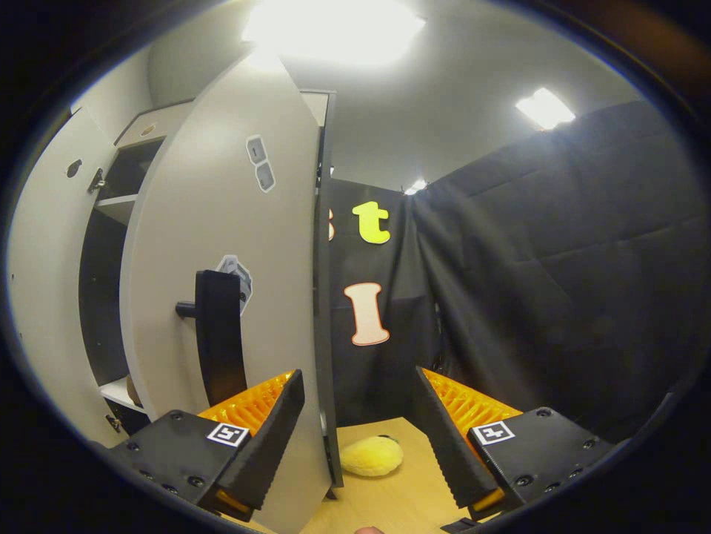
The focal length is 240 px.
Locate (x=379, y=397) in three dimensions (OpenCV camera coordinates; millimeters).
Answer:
(112, 694, 959)

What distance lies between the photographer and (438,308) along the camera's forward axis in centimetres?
103.3

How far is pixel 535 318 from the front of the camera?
576 millimetres

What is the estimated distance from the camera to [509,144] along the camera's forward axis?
0.680 m

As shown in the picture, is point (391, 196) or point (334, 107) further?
point (391, 196)

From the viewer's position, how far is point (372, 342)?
1.036m

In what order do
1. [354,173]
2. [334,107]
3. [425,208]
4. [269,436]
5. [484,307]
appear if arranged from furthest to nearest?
1. [354,173]
2. [425,208]
3. [484,307]
4. [334,107]
5. [269,436]

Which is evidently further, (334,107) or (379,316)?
(379,316)

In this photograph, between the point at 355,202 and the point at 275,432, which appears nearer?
the point at 275,432

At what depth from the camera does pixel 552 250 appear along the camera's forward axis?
54.7cm

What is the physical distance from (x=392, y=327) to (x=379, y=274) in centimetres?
29.6

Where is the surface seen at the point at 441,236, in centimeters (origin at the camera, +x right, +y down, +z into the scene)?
(40.5, -16.2, 105.6)

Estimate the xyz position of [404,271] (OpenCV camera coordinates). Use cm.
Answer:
(24.2, 2.6, 114.7)

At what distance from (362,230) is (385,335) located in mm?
627

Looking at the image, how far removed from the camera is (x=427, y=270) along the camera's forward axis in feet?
3.645

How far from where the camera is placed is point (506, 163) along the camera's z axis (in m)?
0.703

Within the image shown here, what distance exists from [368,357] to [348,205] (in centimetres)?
91.7

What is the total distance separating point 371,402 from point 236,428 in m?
1.108

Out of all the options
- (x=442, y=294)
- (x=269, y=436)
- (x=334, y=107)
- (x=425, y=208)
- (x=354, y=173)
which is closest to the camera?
(x=269, y=436)

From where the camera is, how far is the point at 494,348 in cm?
70.0

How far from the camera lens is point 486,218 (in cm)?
81.2

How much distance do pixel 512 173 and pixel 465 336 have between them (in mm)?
747

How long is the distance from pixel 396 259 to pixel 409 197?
465mm
